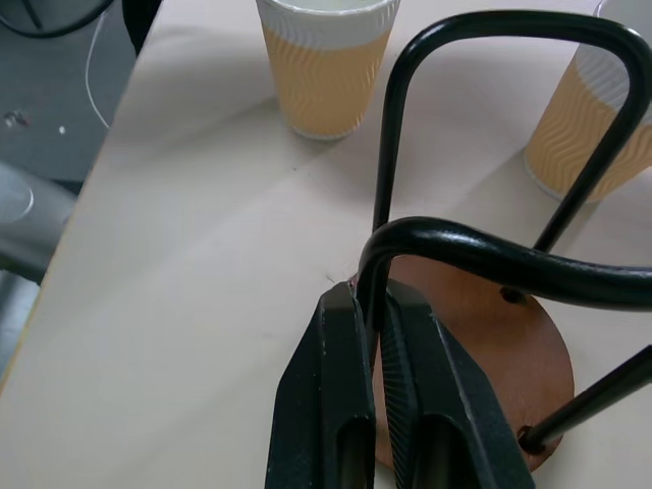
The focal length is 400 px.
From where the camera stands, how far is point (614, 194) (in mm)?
232

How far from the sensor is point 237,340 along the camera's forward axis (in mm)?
182

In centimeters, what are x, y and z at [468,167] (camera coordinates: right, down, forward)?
(8.6, -4.5, 23.6)

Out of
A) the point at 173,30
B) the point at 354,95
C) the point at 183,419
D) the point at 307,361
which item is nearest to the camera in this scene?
the point at 307,361

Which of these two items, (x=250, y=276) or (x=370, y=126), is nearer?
(x=250, y=276)

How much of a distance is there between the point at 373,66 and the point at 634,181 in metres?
0.171

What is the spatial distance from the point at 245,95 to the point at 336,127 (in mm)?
65

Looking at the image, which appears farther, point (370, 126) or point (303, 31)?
point (370, 126)

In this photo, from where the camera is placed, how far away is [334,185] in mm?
225

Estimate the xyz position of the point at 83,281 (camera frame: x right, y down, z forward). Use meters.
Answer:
(-0.116, 0.019, 0.191)

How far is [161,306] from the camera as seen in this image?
7.38 inches

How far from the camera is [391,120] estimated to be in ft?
0.370

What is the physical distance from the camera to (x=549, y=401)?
0.139 meters

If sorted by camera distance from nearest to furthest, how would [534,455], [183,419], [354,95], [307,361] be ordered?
1. [307,361]
2. [534,455]
3. [183,419]
4. [354,95]

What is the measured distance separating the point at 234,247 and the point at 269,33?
10.6 centimetres

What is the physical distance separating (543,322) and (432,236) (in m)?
0.120

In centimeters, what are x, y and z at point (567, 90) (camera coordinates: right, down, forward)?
(11.8, -7.4, 19.1)

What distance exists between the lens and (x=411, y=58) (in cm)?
10.3

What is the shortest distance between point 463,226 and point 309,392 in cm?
3.6

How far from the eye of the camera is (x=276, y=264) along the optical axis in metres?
0.201

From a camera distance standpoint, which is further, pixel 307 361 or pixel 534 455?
pixel 534 455

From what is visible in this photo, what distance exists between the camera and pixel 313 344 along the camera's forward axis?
7.3cm

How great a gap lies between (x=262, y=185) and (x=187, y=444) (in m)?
0.131
